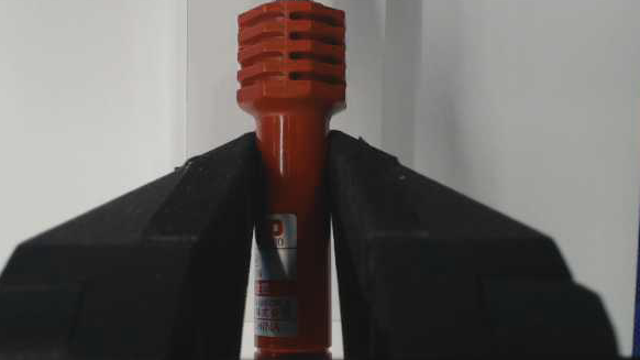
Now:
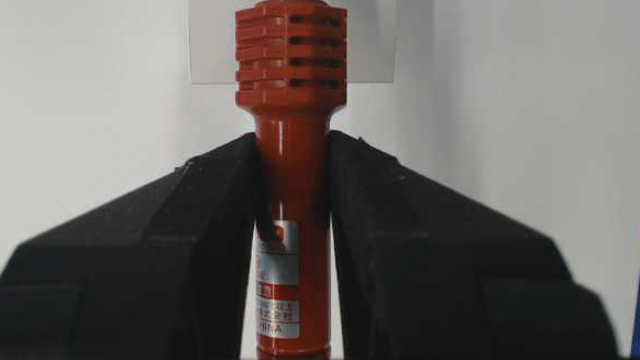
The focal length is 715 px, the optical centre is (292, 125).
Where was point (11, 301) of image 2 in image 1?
on the gripper
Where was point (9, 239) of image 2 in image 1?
out of view
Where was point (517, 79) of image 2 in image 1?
hidden
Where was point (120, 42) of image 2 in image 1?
hidden
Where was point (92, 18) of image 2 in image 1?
hidden
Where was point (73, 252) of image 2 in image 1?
on the gripper
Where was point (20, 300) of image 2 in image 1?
on the gripper
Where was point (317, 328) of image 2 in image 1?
moved
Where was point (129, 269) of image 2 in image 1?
on the gripper
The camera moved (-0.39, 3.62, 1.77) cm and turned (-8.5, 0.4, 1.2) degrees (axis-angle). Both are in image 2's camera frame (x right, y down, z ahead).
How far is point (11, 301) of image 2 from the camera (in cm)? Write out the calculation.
Match in image 1: it moves with the camera, so can't triangulate
Depth by eye ≈ 7.3 cm
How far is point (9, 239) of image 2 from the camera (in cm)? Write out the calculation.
Match in image 1: out of view, so can't triangulate
Depth by eye ≈ 21.8 cm
